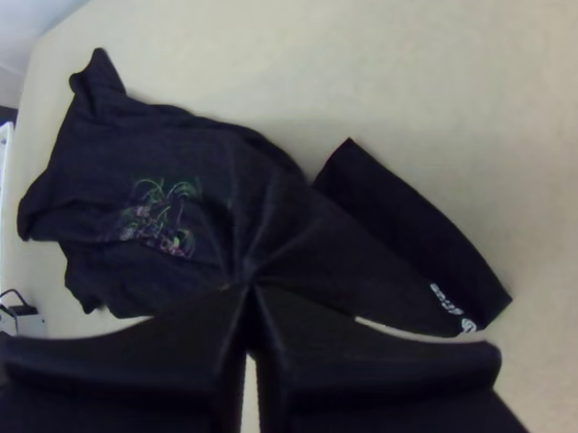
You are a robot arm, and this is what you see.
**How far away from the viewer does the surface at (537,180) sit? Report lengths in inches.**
I'd estimate 8.4 in.

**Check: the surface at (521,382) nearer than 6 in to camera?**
no

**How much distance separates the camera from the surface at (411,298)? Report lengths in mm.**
Roughly 235 mm from the viewpoint.

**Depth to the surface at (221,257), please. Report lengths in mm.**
Roughly 324 mm from the viewpoint.

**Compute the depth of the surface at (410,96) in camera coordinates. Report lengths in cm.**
Approximately 26.2 cm.

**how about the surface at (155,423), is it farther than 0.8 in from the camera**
yes

